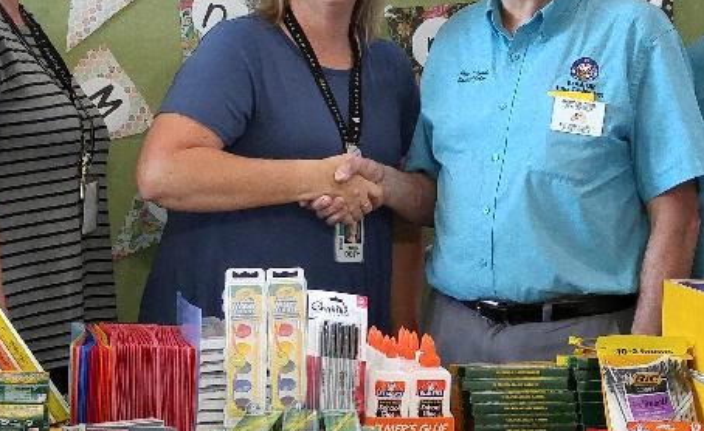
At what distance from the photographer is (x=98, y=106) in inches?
153

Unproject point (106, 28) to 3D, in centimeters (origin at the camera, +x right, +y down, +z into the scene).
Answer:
(-69, -53, 387)

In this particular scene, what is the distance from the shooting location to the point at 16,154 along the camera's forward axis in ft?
9.93

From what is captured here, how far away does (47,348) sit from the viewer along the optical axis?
315cm

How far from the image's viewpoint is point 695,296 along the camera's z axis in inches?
104

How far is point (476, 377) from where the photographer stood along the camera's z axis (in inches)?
104

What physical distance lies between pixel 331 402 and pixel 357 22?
1.34m

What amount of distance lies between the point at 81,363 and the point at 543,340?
1.26m

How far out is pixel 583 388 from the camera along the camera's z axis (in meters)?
2.62

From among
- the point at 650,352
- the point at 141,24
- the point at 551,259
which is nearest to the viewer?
the point at 650,352

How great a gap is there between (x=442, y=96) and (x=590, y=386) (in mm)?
1012

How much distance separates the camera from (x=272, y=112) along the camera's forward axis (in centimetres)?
331

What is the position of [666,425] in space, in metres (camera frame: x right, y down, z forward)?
(0.57, 0.38, 2.47)

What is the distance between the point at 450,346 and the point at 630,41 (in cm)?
86

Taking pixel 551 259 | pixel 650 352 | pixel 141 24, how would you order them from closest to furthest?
pixel 650 352 < pixel 551 259 < pixel 141 24

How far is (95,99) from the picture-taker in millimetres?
3876

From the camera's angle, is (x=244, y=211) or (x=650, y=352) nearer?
(x=650, y=352)

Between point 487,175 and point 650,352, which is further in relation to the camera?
point 487,175

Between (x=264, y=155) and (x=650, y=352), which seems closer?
(x=650, y=352)

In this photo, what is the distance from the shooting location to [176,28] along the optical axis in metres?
3.88

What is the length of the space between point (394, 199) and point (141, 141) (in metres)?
0.93

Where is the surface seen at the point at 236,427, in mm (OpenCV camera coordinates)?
(-188, 345, 2230)

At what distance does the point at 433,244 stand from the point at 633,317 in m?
0.70
